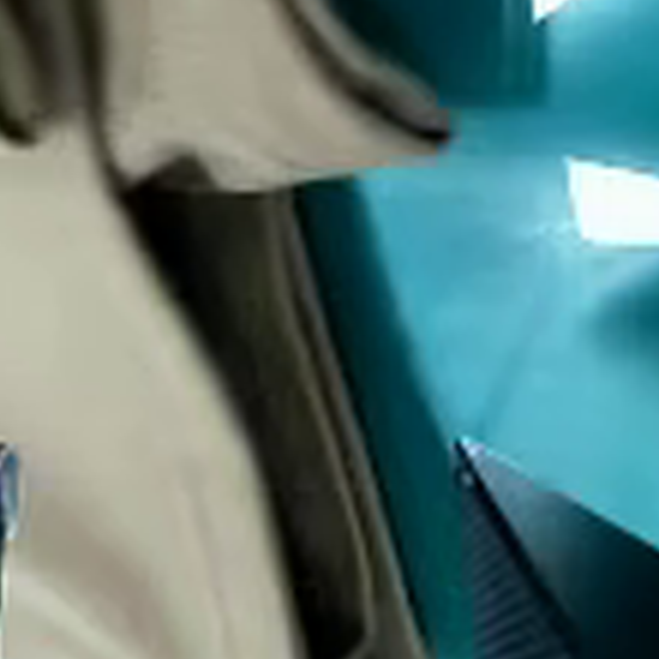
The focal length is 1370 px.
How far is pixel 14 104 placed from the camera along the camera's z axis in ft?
0.58

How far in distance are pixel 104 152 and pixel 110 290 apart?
0.074 ft

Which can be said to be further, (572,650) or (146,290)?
(146,290)

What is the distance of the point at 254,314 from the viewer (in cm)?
18.8

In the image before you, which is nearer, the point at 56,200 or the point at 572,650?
the point at 572,650

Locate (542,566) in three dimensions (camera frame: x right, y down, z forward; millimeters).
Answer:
(20, 22, 135)

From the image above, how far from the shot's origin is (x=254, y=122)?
165mm

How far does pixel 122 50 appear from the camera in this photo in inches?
6.62

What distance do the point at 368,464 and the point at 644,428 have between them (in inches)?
1.60

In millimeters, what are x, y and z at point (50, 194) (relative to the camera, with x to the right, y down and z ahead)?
(-38, -19, 186)

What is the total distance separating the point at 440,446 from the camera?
196 millimetres

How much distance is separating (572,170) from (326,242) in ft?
0.12

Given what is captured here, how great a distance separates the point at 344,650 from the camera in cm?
21.4

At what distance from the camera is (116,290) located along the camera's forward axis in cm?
19.0

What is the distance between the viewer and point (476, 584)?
159mm

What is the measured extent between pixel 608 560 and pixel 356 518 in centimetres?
7.3

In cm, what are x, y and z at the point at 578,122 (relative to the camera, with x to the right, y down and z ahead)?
(2.8, -2.4, 16.0)

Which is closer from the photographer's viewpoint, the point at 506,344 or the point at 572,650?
the point at 572,650

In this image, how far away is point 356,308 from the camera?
19.0 cm

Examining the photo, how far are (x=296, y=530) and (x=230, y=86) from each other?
7.3 cm
